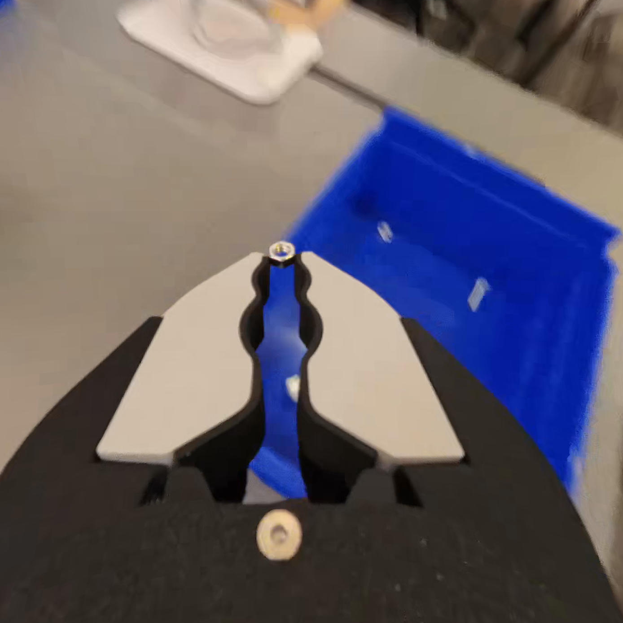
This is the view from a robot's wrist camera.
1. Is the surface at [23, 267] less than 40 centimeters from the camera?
yes
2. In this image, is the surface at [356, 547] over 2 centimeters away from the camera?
yes
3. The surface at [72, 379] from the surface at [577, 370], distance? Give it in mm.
about 360 millimeters
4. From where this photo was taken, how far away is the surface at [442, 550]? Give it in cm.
about 5.2 centimeters
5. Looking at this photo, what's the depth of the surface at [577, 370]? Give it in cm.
about 25.7 centimeters
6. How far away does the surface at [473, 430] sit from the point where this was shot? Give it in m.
about 0.072 meters
